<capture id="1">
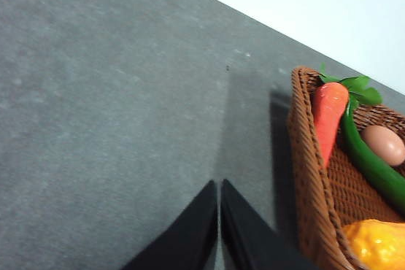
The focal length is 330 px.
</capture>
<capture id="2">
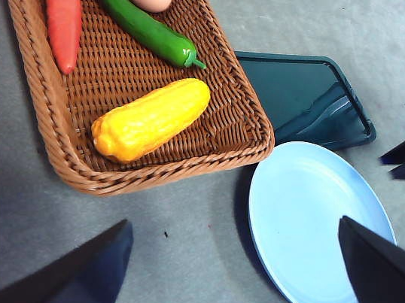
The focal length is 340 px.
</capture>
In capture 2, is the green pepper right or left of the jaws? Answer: left
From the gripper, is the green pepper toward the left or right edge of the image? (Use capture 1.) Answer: right
